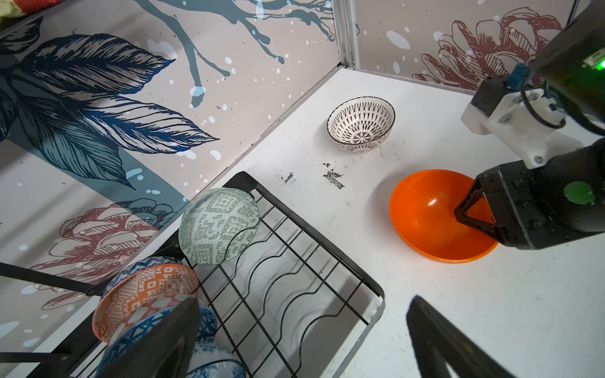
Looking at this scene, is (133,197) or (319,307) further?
(133,197)

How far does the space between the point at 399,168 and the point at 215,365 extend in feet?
1.143

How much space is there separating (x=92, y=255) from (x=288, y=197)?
0.408 meters

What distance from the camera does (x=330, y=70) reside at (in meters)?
0.624

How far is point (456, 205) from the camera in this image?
282mm

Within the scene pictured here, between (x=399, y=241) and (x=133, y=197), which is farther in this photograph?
(x=133, y=197)

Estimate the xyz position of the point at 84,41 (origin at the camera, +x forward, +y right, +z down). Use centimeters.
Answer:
(30.8, -31.5, -19.4)

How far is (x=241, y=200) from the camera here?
35.4cm

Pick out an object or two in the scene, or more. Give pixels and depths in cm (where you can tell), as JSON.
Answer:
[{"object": "orange-white bowl", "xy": [144, 294], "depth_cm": 25.8}, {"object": "dish rack", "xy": [314, 233]}, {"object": "white lattice bowl", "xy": [360, 124], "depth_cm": 41.9}, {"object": "blue triangle bowl", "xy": [147, 330]}, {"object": "blue-white floral bowl", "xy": [213, 363], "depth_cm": 19.8}, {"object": "grey-white bowl", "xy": [217, 225], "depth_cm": 36.3}]

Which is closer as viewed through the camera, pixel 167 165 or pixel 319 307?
pixel 319 307

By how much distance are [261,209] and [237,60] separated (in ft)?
1.001

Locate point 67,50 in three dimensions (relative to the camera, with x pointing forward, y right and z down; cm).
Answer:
(30.1, -33.2, -17.8)

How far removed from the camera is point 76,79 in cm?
31.8

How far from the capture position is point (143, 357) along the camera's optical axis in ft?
0.210

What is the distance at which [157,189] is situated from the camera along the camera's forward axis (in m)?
0.453

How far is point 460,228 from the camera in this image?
10.74 inches

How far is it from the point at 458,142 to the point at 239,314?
0.423 meters

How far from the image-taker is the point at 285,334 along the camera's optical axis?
0.897ft
